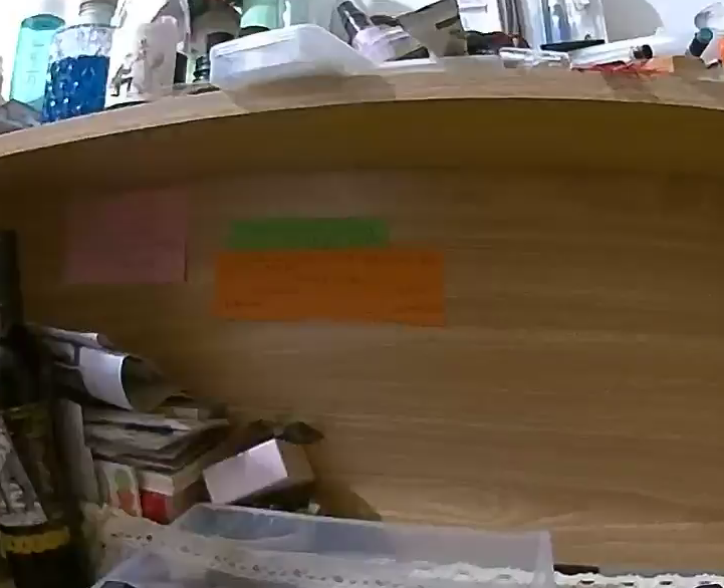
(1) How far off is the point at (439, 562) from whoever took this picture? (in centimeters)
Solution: That's 43 centimeters.
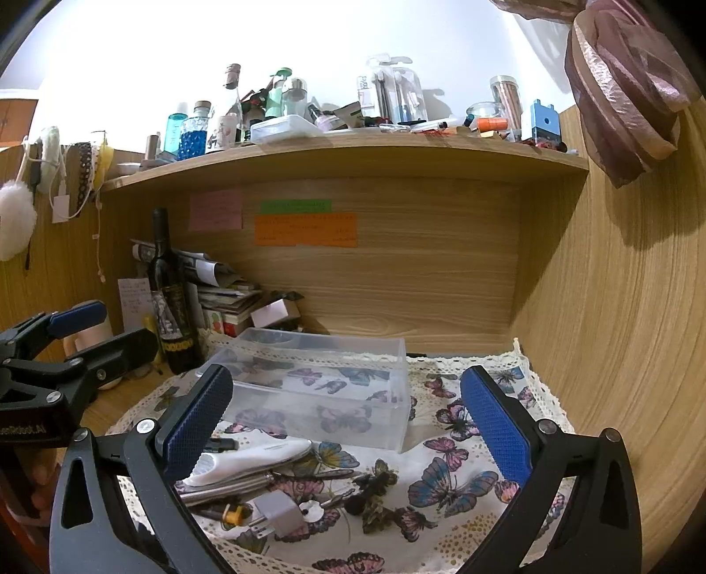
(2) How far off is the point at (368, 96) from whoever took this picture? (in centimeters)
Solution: That's 39 centimeters.
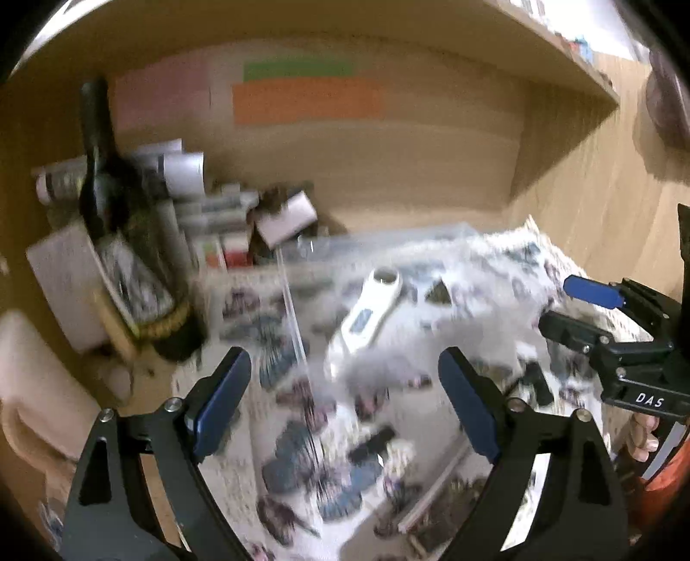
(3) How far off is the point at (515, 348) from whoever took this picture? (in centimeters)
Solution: That's 26 centimeters.
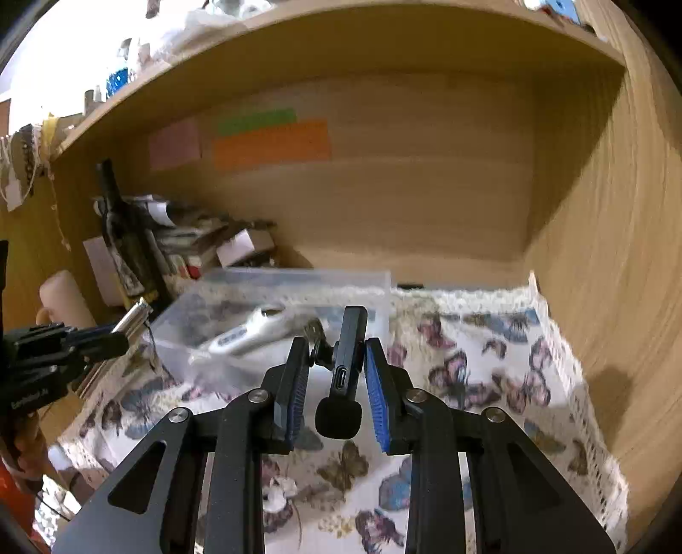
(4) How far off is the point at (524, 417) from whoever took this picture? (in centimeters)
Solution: That's 18 centimeters.
